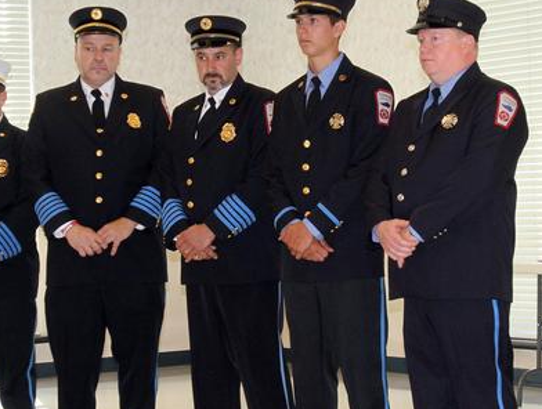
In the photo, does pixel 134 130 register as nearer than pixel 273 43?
Yes

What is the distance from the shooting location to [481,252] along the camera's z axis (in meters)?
4.13

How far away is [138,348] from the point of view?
16.5 ft

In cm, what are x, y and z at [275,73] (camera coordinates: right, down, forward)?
(4, -101, 975)

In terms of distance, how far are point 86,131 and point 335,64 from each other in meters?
1.11

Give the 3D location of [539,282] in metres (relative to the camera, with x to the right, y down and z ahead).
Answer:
(1.59, 0.46, 7.53)

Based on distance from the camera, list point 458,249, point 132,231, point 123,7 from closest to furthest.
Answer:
point 458,249 < point 132,231 < point 123,7

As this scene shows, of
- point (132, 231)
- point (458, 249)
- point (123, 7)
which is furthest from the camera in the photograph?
point (123, 7)

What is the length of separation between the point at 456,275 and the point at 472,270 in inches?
2.0

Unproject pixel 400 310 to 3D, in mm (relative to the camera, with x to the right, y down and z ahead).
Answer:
(892, 732, 8733)

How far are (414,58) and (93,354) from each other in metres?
4.30

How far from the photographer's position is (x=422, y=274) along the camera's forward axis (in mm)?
4192

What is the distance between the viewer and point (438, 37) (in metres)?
4.24

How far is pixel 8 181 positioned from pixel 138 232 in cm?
69

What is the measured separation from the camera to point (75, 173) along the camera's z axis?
5016 mm

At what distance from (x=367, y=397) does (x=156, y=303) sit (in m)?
1.11

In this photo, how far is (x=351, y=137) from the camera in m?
4.46

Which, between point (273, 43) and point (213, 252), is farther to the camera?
point (273, 43)

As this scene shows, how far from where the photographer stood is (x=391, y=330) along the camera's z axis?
878 cm

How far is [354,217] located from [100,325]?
126cm

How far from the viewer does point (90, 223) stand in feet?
16.3

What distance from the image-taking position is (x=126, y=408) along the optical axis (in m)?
5.04
